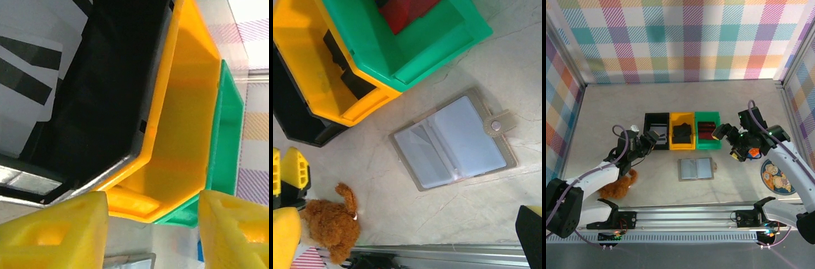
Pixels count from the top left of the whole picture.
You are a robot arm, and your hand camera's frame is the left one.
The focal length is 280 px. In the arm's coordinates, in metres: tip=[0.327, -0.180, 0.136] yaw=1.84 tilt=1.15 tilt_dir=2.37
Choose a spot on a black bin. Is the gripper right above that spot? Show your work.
Black bin: at (119, 36)
Spot straight below the gripper: (3, 179)
Offset right in the image ≈ 0.078 m
Offset up in the image ≈ 0.083 m
Image right, in the arm's axes = (cos(yaw), sin(yaw)) = (cos(1.84), sin(1.84)) = (-0.266, 0.964)
Image up, in the arm's axes = (-sin(yaw), cos(yaw)) = (-0.964, -0.266)
Move = offset right × image right + offset up × image up = 0.078 × (-0.266, 0.964) + 0.083 × (-0.964, -0.266) = (-0.101, 0.053) m
New position = tip + move = (0.327, -0.180) + (-0.101, 0.053) = (0.226, -0.127) m
Distance to move = √((-0.101)² + 0.053²) = 0.114 m
Lined up (within 0.02 m)? 0.114 ≥ 0.02, so no
